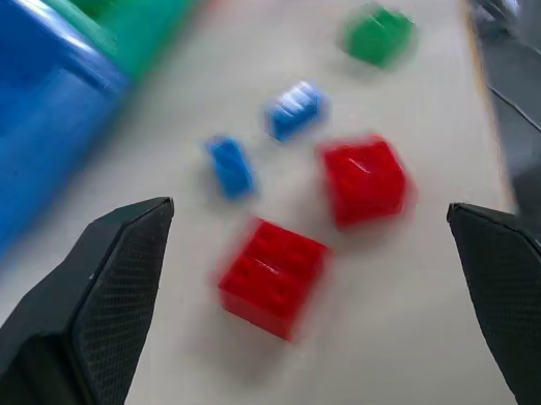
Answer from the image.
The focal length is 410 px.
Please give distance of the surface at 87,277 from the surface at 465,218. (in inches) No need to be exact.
3

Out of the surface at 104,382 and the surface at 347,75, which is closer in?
surface at 104,382

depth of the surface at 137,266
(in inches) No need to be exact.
3

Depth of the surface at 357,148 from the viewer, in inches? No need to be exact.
7

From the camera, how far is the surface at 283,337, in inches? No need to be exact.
6

